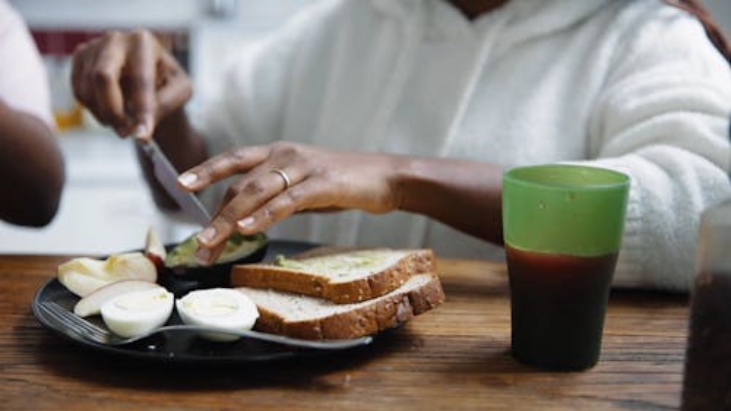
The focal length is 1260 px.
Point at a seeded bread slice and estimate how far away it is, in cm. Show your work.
Location: (342, 315)
Endpoints: (256, 321), (443, 300)
Apparent size = √((443 - 256)² + (321 - 300)²) = 188 px
Physical size ≈ 11.8 cm
Distance = focal length × physical size / apparent size = 1260 × 11.8 / 188 = 79.1 cm
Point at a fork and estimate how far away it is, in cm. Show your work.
Location: (117, 340)
Endpoints: (38, 307), (369, 342)
Apparent size = √((369 - 38)² + (342 - 307)²) = 333 px
Physical size ≈ 20.8 cm
Distance = focal length × physical size / apparent size = 1260 × 20.8 / 333 = 78.7 cm
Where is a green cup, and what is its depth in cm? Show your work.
Location: (560, 259)
Endpoints: (554, 369), (567, 164)
Apparent size = √((567 - 554)² + (369 - 164)²) = 205 px
Physical size ≈ 12.4 cm
Distance = focal length × physical size / apparent size = 1260 × 12.4 / 205 = 76.2 cm
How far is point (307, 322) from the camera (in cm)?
77.0
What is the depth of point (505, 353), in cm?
79.7
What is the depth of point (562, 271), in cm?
75.4
